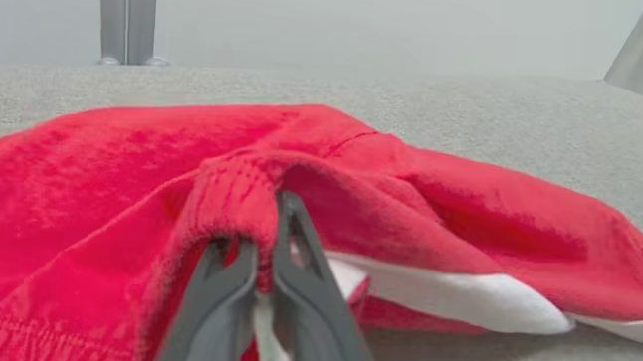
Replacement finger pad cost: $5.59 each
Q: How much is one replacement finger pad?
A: $5.59 each
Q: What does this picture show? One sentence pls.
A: It shows a close-up of grey gripper fingers at a crumpled red and white piece of clothing on a grey surface.
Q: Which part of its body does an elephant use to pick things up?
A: An elephant picks things up with its trunk.
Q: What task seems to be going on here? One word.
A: Folding
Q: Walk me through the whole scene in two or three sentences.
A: A gripper with dark grey fingers is at a bunched-up part of a red garment that also has some white on it. The garment lies crumpled on a speckled grey surface. Behind it is a plain pale background with a grey metal-looking post at the upper left.
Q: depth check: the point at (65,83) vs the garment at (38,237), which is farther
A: point at (65,83)
